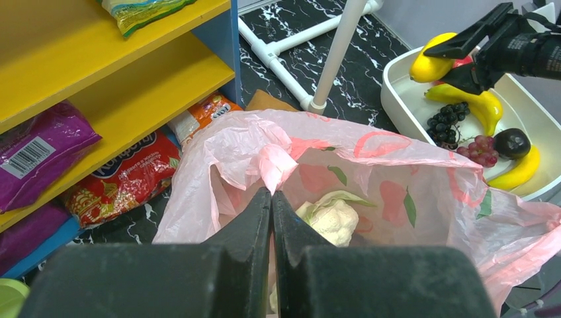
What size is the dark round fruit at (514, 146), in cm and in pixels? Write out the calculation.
Physical span ≈ 6.1 cm
Opposite edges: (502, 131), (522, 156)
Span in pixels = sqrt((522 - 502)^2 + (156 - 131)^2) = 32 px
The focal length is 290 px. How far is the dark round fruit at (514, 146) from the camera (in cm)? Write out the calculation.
Distance from the camera = focal length * physical span / span in pixels = 290 * 6.1 / 32 = 55.3 cm
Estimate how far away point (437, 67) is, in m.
0.498
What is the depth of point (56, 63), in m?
0.291
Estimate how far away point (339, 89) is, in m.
0.659
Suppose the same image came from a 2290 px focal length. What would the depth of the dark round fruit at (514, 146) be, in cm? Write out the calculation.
Distance from the camera = focal length * physical span / span in pixels = 2290 * 6.1 / 32 = 436.5 cm
